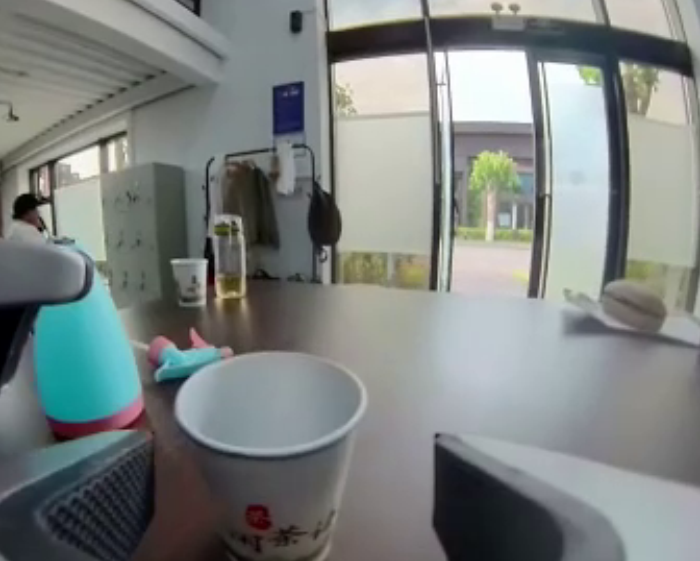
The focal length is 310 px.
- Find the distance between the surface at (430, 34) and the cup at (271, 466). Report lengths in feet. Reply in plain English.
- roughly 10.6 ft
